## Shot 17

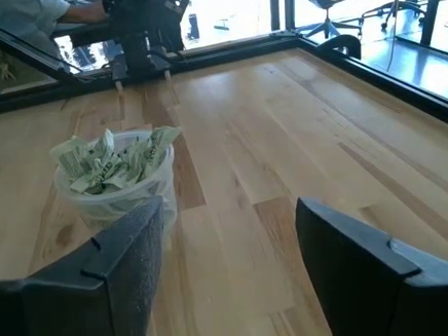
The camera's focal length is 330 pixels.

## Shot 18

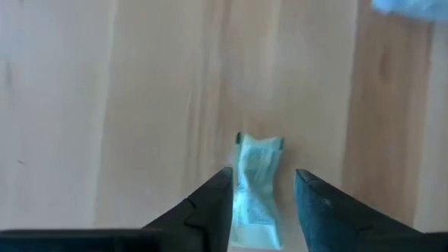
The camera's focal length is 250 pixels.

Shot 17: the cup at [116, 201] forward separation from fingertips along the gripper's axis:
13.4 centimeters.
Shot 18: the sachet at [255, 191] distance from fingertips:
2.1 centimeters.
